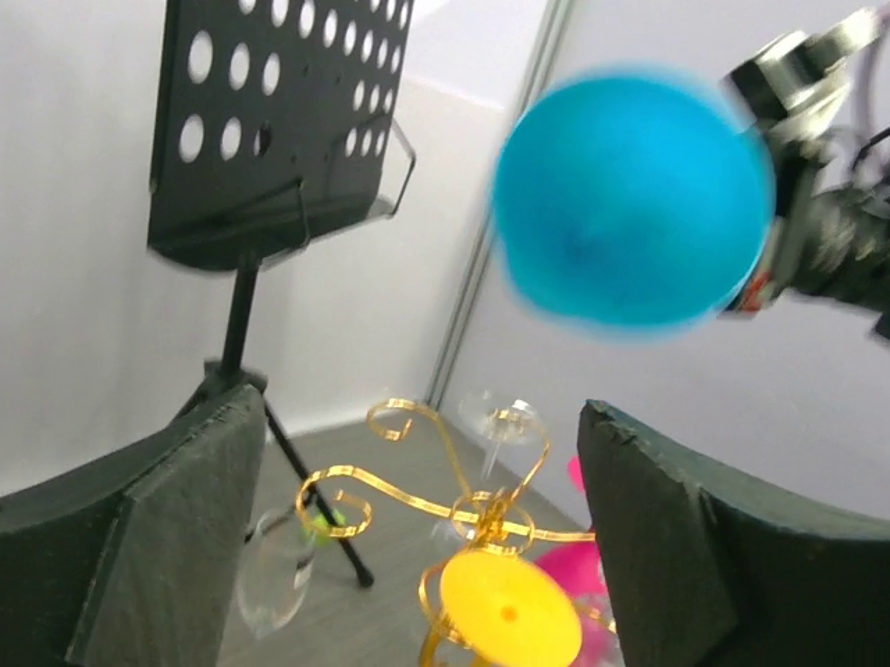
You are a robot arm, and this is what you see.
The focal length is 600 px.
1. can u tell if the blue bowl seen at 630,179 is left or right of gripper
right
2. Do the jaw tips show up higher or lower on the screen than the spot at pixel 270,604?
higher
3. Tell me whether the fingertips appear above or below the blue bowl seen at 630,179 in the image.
below
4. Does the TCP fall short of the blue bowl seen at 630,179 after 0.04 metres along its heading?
yes
